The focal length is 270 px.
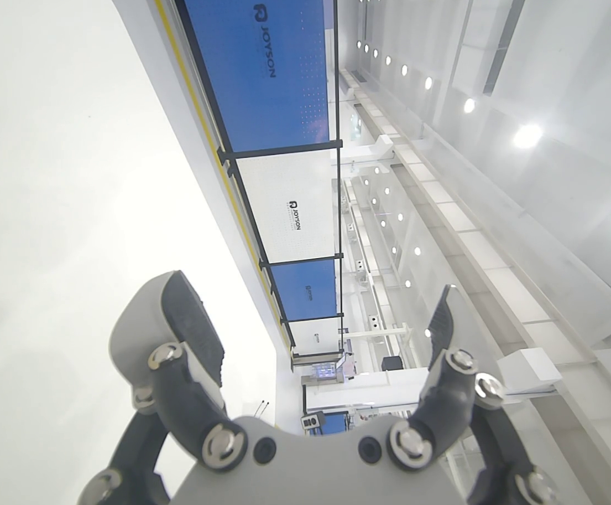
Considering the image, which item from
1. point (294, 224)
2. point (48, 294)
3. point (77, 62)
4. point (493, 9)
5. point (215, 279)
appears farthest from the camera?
point (493, 9)

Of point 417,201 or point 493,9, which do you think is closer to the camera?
point 493,9

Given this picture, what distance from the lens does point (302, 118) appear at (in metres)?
2.122

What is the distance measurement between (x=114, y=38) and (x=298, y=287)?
115.13 inches

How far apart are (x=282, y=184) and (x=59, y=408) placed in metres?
2.215

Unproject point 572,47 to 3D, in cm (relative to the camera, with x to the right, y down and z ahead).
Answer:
(233.4, -181.4, 209.2)

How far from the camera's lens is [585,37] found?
6.470 ft

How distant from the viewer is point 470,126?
11.597ft

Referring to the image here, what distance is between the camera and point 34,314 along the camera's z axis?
0.589 ft

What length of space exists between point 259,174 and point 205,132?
49.5 centimetres

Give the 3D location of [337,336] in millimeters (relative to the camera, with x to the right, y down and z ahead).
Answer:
(505, 1350, 3909)

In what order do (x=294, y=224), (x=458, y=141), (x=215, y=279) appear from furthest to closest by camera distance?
(x=458, y=141) → (x=294, y=224) → (x=215, y=279)

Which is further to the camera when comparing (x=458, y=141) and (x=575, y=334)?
(x=458, y=141)

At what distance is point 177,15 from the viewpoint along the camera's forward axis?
1785 millimetres

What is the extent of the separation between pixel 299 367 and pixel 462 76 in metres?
5.082

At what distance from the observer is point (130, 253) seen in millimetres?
289

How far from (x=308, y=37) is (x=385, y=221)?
4.792 meters

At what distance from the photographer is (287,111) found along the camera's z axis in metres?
2.107

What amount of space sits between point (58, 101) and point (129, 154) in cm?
8.8

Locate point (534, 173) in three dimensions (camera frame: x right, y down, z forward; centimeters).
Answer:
(248.0, -86.7, 265.0)

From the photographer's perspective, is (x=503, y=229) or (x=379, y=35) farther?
(x=379, y=35)

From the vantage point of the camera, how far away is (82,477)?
0.186 metres

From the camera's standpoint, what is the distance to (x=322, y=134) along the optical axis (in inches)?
85.19
